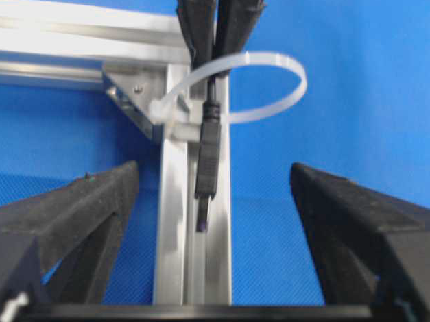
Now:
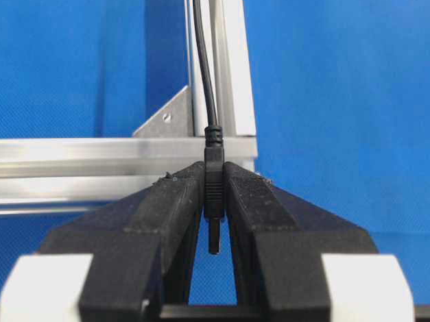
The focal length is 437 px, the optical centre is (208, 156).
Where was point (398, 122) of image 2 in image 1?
out of view
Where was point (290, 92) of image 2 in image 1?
out of view
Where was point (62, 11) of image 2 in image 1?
out of view
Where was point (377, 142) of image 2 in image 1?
out of view
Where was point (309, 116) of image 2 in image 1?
out of view
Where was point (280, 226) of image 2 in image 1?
on the gripper
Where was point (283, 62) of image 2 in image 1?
out of view
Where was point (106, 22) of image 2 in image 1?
out of view
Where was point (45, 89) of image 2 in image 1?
out of view
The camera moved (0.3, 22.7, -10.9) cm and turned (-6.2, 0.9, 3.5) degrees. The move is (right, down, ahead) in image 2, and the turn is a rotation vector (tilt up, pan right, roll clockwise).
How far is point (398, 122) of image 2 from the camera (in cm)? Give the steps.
Match in image 1: out of view, so can't triangulate
Estimated depth ≈ 26.5 cm
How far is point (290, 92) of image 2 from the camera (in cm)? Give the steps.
Match in image 1: out of view, so can't triangulate
Estimated depth ≈ 26.1 cm
